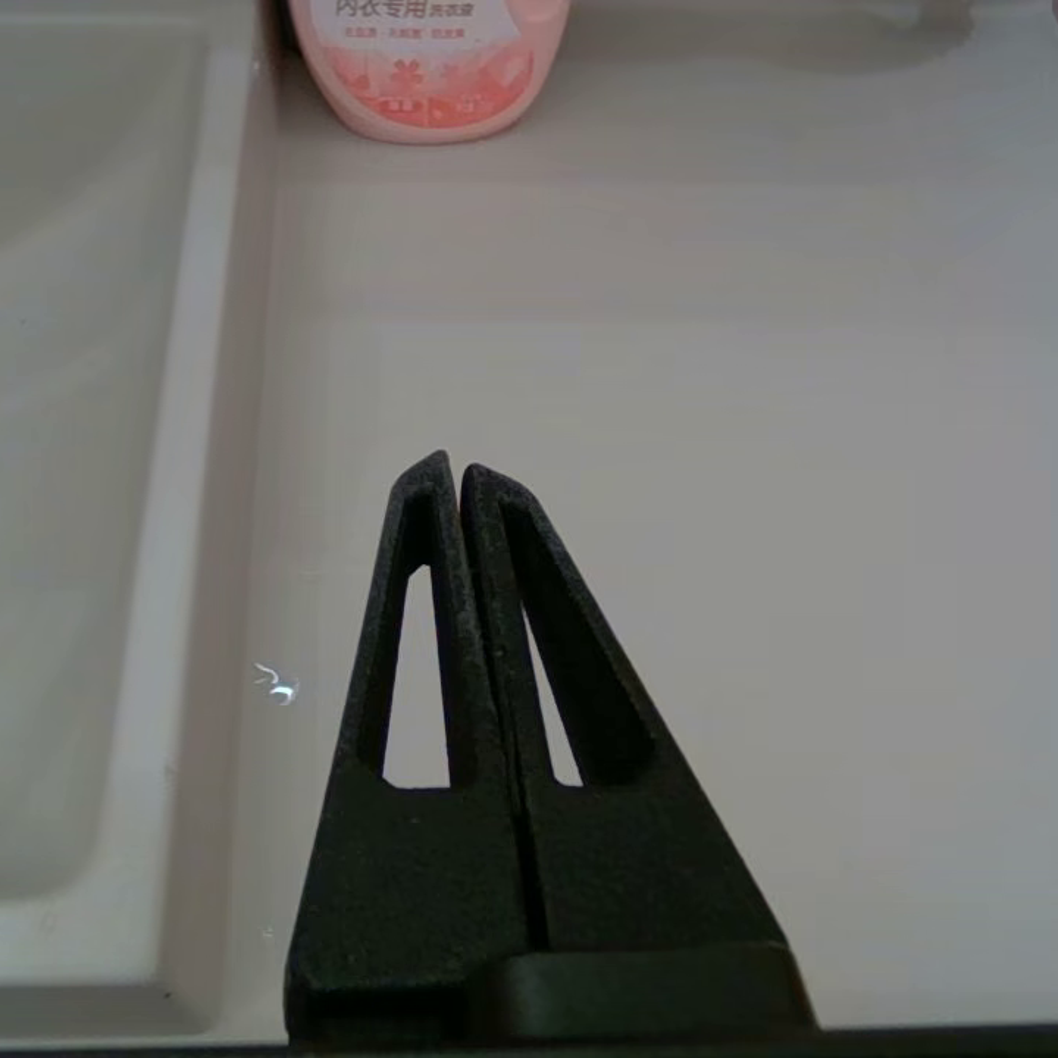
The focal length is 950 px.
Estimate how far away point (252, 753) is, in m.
0.269
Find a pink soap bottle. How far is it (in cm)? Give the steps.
Pixel: (429, 68)
Edge pixels: (309, 72), (548, 72)
Size in the image = 548 - 309 = 239 px
Physical size ≈ 9.5 cm
Distance = focal length · physical size / size in the image = 950 · 9.5 / 239 = 37.8 cm
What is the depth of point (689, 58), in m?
0.427
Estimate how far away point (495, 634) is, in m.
0.098
